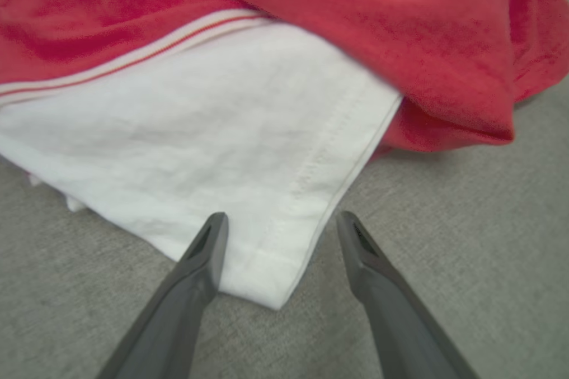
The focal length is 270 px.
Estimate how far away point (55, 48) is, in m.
0.110
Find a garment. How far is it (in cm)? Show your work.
Pixel: (211, 127)
Endpoints: (122, 228), (238, 31)
Size in pixels = √((238 − 122)² + (228 − 31)²) = 229 px
True size ≈ 9.3 cm
Depth = focal length × true size ÷ size in pixels = 270 × 9.3 ÷ 229 = 11.0 cm
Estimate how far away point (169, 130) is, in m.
0.105
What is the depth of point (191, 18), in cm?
11.3
